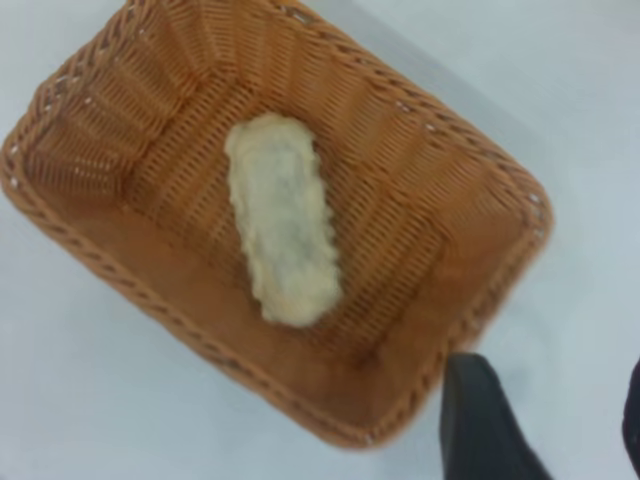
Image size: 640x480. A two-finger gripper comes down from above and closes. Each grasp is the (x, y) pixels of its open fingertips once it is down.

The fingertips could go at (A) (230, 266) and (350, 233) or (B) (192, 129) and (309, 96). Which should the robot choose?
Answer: A

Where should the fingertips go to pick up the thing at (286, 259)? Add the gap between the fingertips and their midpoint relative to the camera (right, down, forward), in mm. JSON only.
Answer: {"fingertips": [[225, 233], [343, 207]], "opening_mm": 86, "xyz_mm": [-21, -17, 431]}

